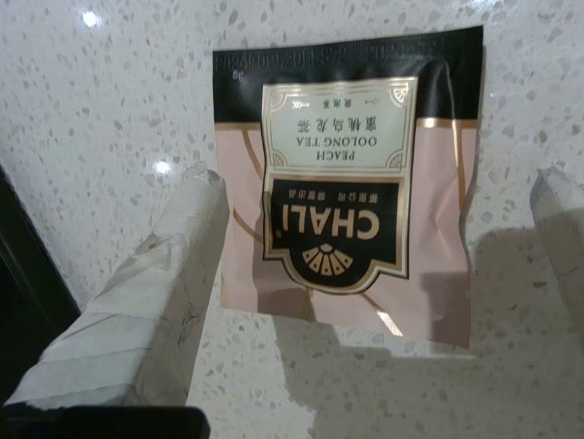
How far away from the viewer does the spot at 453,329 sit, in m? 0.114 m
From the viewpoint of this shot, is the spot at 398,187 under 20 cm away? yep
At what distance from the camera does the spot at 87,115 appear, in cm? 16.9 cm
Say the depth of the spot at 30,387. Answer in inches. 2.7 in
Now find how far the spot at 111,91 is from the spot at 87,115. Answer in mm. 16 mm
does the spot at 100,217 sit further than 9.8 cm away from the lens yep
